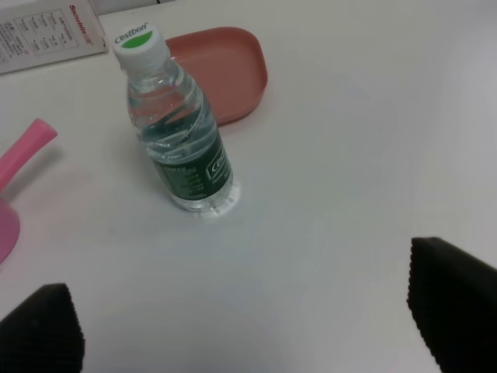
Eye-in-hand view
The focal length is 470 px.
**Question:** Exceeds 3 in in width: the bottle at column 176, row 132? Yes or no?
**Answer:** no

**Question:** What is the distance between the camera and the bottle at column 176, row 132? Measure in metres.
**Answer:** 0.302 m from the camera.

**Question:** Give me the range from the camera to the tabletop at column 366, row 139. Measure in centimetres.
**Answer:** It's 39.9 cm away.

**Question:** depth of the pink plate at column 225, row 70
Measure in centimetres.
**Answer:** Somewhere near 48.1 cm.

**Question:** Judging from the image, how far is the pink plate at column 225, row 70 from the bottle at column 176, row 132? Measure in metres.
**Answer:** About 0.199 m.

